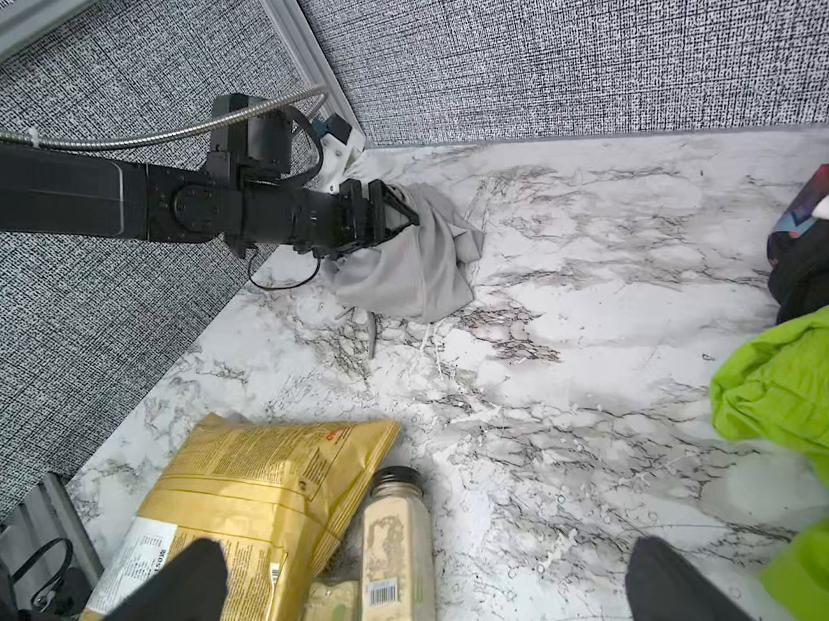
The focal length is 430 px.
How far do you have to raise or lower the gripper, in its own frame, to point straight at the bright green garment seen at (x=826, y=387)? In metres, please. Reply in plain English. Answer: Move 0.051 m down.
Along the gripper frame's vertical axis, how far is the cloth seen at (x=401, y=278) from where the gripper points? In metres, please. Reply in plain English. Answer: The gripper should go 0.079 m down.
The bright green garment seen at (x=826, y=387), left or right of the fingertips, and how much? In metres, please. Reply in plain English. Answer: Estimate: 0.225 m to the right.
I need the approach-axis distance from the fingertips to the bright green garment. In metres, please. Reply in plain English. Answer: Approximately 0.134 m.
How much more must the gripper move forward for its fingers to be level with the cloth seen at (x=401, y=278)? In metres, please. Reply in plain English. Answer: 0.362 m ahead.
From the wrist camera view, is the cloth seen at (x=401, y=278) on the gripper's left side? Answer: yes
